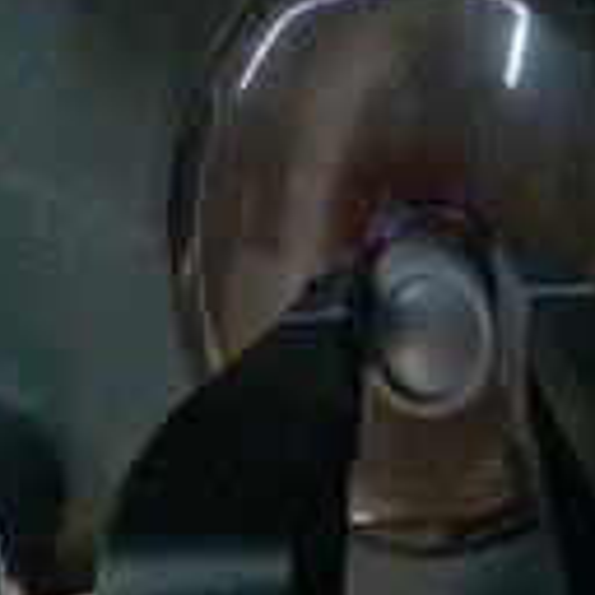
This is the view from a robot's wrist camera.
1. the camera and the spot at pixel (151, 555) more than 0.05 m apart?
yes
2. Seen from the camera, which is farther off, the spot at pixel (230, 216) or the spot at pixel (44, 53)?
spot at pixel (44, 53)
3. The spot at pixel (132, 281) vs the spot at pixel (364, 495), which is nearer the lens?
spot at pixel (364, 495)
4. How far does the camera sit from the spot at pixel (95, 453) (m)? Round it.
0.28
5. Taking depth into account, what's the distance between the spot at pixel (44, 53) and the spot at pixel (151, 555) (m)? Round it.
0.22
6. Is the spot at pixel (109, 216) out past 0.48 m from the camera?
no
